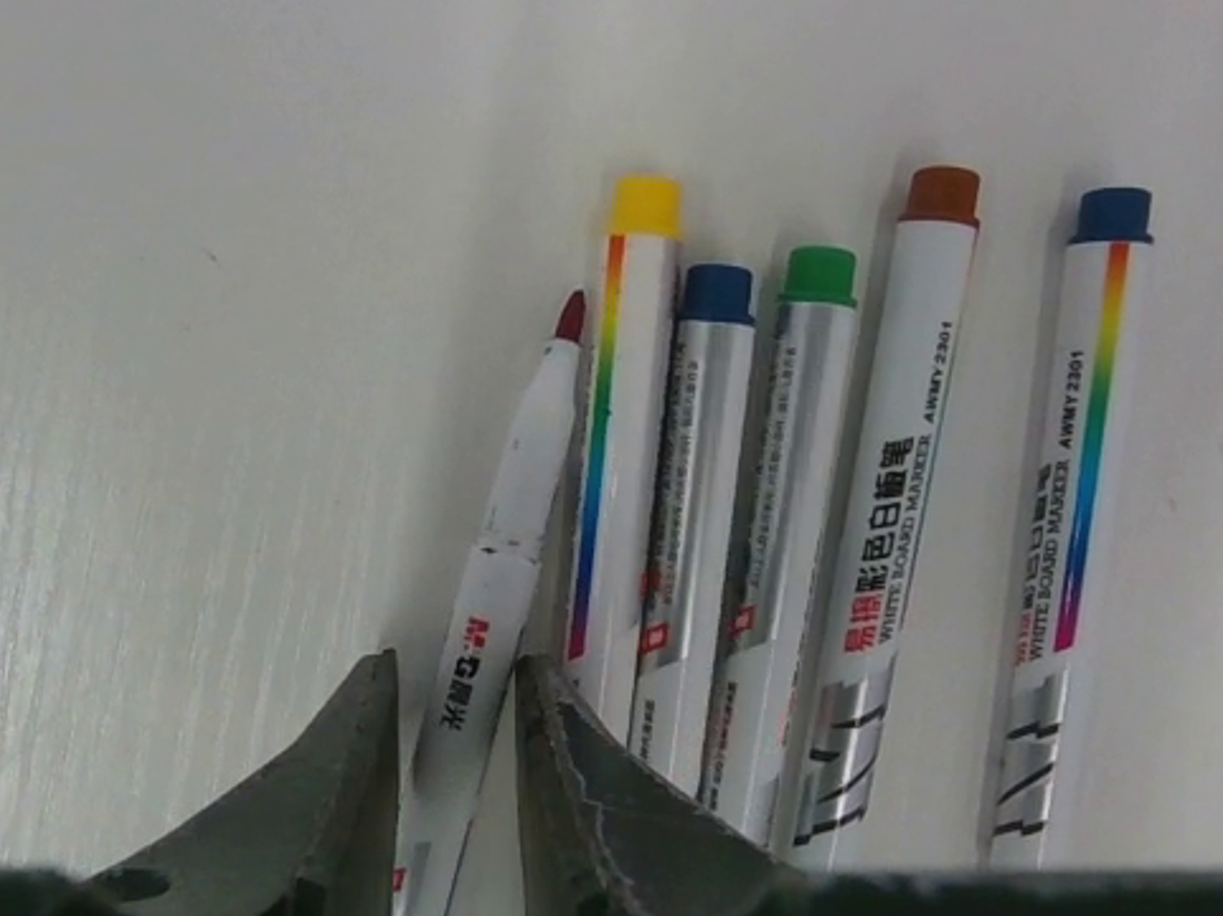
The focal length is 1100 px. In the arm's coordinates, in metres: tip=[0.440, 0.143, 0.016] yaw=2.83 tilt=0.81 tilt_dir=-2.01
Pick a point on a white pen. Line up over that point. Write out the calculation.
White pen: at (501, 572)
Where the gripper would land: (456, 674)
Offset right in the image ~ 0.006 m
Offset up in the image ~ 0.014 m
Image right, in the arm's axes = (cos(yaw), sin(yaw)) = (cos(2.83), sin(2.83)) = (-0.952, 0.307)
Image up, in the arm's axes = (-sin(yaw), cos(yaw)) = (-0.307, -0.952)
Move = offset right * image right + offset up * image up = 0.006 * (-0.952, 0.307) + 0.014 * (-0.307, -0.952) = (-0.010, -0.011) m
Goal = tip + move = (0.440, 0.143) + (-0.010, -0.011) = (0.430, 0.132) m
Length of the move = sqrt((-0.010)**2 + (-0.011)**2) = 0.015 m
Lined up already (within 0.02 m)? 0.015 < 0.02, so yes
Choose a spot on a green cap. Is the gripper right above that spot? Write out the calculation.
Green cap: at (820, 267)
Where the gripper would land: (456, 674)
Offset right in the image ~ 0.049 m
Offset up in the image ~ 0.055 m
Image right, in the arm's axes = (cos(yaw), sin(yaw)) = (cos(2.83), sin(2.83)) = (-0.952, 0.307)
Image up, in the arm's axes = (-sin(yaw), cos(yaw)) = (-0.307, -0.952)
Move = offset right * image right + offset up * image up = 0.049 * (-0.952, 0.307) + 0.055 * (-0.307, -0.952) = (-0.064, -0.037) m
Goal = tip + move = (0.440, 0.143) + (-0.064, -0.037) = (0.376, 0.106) m
Length of the move = sqrt((-0.064)**2 + (-0.037)**2) = 0.074 m
Lined up (within 0.02 m)? 0.074 >= 0.02, so no
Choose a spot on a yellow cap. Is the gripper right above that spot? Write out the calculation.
Yellow cap: at (650, 194)
Where the gripper would land: (456, 674)
Offset right in the image ~ 0.026 m
Offset up in the image ~ 0.064 m
Image right, in the arm's axes = (cos(yaw), sin(yaw)) = (cos(2.83), sin(2.83)) = (-0.952, 0.307)
Image up, in the arm's axes = (-sin(yaw), cos(yaw)) = (-0.307, -0.952)
Move = offset right * image right + offset up * image up = 0.026 * (-0.952, 0.307) + 0.064 * (-0.307, -0.952) = (-0.044, -0.053) m
Goal = tip + move = (0.440, 0.143) + (-0.044, -0.053) = (0.396, 0.090) m
Length of the move = sqrt((-0.044)**2 + (-0.053)**2) = 0.069 m
Lined up (within 0.02 m)? 0.069 >= 0.02, so no
